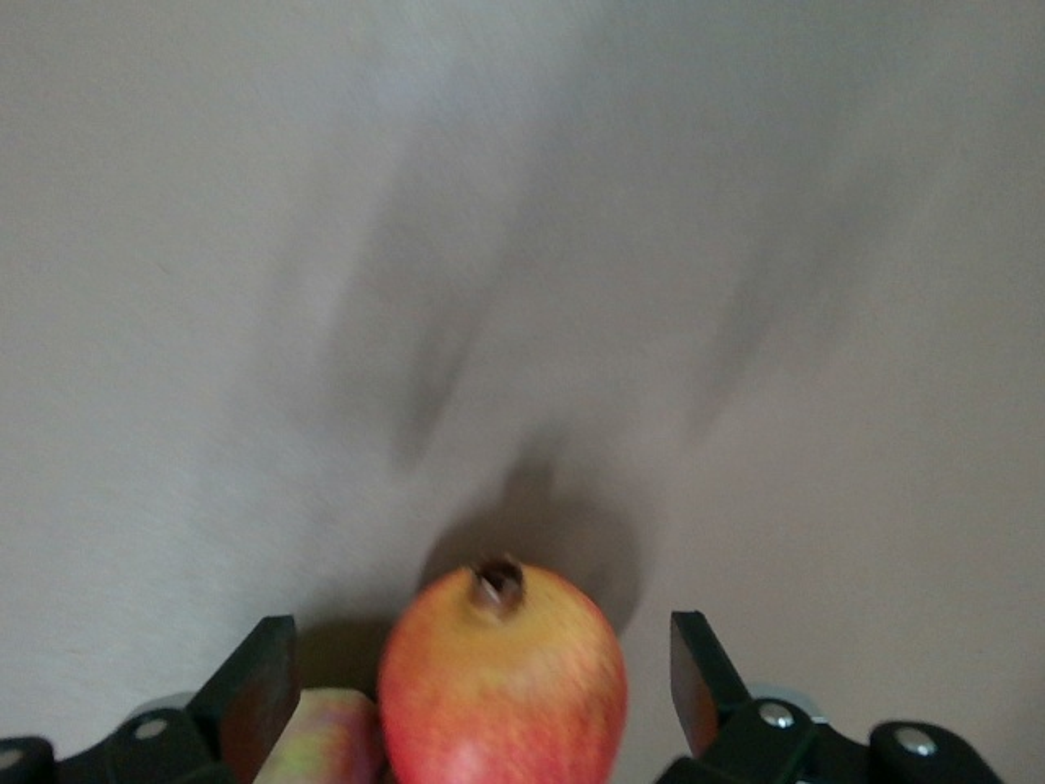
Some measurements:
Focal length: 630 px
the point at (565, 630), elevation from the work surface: 1.9 inches
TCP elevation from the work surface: 2.1 inches
